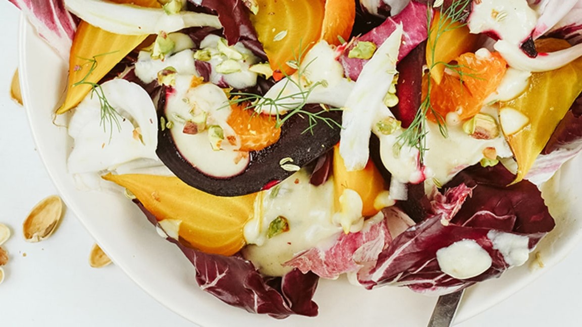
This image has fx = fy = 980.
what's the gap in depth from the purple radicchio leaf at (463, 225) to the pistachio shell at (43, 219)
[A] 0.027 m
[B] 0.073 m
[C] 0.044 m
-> [B] 0.073 m
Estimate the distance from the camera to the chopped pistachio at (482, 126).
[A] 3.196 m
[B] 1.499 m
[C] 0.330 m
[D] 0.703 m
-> [C] 0.330 m
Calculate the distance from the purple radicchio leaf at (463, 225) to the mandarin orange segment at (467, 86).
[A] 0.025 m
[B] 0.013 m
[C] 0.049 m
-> [C] 0.049 m
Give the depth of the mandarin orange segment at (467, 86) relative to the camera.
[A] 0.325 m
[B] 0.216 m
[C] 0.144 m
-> [A] 0.325 m
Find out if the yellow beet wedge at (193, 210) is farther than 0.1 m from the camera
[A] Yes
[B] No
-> [A] Yes
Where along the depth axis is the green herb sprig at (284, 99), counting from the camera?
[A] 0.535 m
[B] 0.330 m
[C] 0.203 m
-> [B] 0.330 m
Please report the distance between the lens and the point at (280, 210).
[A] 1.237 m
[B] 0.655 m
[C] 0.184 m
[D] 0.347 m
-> [D] 0.347 m
